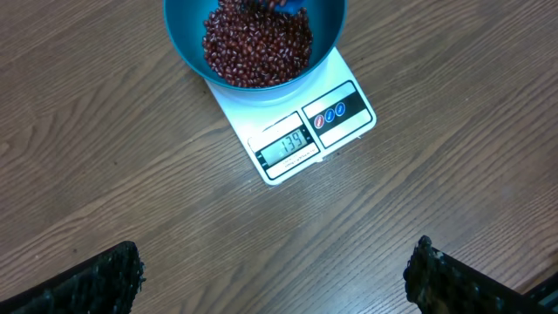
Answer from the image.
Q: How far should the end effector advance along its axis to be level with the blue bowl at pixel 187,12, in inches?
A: 10.0
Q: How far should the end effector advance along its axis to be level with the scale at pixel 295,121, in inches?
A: 9.7
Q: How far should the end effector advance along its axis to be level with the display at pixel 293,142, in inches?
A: 9.3
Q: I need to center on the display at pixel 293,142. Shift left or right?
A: right
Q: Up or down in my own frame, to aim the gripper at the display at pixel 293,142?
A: down
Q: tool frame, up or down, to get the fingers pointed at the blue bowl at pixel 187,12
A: up
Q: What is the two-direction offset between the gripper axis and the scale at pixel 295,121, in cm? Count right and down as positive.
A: [1.8, 3.6]
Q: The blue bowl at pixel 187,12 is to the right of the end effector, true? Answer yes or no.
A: no
